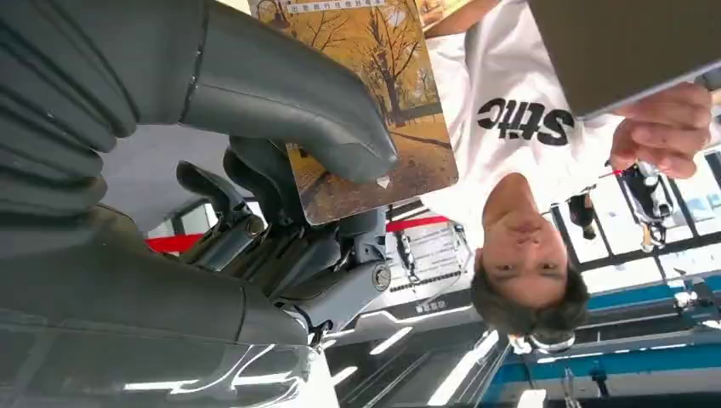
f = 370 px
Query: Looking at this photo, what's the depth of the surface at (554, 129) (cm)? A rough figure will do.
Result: 76cm
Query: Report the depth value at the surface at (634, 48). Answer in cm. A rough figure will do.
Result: 20cm
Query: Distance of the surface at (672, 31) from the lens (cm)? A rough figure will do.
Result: 19cm
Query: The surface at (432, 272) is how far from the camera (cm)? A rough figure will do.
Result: 712cm
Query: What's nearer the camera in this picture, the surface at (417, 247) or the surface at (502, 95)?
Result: the surface at (502, 95)
